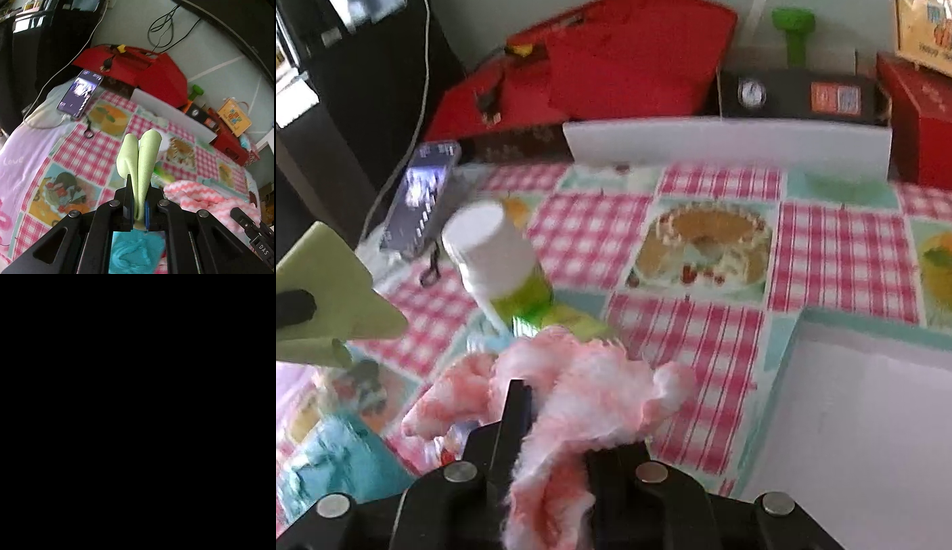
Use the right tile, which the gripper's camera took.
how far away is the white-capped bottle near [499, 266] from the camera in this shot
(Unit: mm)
About 275 mm.
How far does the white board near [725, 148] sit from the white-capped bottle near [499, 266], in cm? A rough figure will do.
About 30 cm.
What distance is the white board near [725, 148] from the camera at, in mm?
About 443 mm.
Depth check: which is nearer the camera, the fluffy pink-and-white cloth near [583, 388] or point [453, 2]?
The fluffy pink-and-white cloth near [583, 388].
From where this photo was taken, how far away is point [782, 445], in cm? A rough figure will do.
About 21 cm.
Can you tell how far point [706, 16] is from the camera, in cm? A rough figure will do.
About 52 cm.
